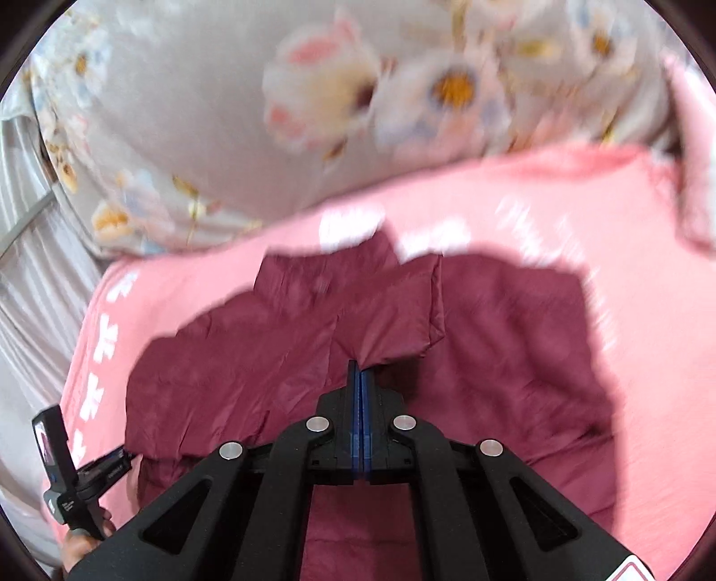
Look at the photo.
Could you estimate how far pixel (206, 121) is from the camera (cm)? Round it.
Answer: 31 cm.
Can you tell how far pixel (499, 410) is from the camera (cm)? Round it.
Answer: 18 cm.
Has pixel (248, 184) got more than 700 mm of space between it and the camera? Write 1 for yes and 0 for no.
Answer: 0
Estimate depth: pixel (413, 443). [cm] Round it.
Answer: 7 cm.
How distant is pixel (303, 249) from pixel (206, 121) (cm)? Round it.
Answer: 26 cm.
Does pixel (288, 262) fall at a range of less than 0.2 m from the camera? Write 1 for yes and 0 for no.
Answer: 0
